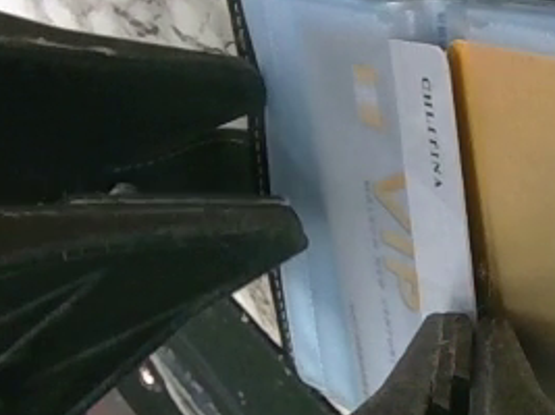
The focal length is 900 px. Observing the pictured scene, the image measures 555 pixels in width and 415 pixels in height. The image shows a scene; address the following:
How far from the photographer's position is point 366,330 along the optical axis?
188mm

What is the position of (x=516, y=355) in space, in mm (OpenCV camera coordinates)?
(32, 20, 117)

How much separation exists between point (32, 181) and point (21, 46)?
0.125ft

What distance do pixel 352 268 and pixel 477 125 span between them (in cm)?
6.0

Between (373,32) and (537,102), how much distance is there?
0.043 m

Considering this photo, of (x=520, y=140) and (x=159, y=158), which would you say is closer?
(x=520, y=140)

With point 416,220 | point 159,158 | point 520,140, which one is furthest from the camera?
point 159,158

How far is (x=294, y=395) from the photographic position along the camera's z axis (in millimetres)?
266

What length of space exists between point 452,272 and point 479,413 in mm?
53

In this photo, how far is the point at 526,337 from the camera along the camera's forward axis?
13.7 centimetres

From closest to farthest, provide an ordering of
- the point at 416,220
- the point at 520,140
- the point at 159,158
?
the point at 520,140
the point at 416,220
the point at 159,158

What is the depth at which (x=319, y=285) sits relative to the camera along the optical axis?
204mm

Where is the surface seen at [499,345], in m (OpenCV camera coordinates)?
(0.030, 0.019, 0.121)

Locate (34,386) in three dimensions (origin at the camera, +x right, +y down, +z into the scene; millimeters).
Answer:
(-45, 34, 188)

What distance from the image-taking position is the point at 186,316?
191mm

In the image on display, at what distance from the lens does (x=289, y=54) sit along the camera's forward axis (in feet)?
0.604

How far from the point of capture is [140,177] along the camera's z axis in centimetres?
22.0

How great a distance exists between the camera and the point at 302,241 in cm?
18.3

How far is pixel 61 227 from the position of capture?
164mm

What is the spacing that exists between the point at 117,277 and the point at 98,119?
0.042 metres
